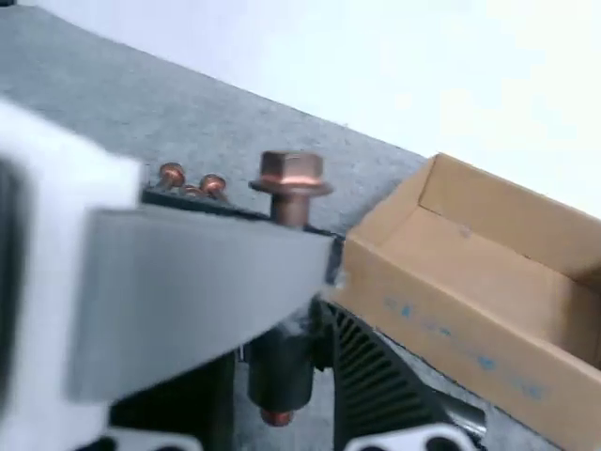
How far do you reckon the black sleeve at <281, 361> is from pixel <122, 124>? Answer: 35.1 cm.
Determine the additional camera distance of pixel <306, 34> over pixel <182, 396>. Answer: 35.1 cm.
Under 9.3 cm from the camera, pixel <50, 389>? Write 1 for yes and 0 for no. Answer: 1
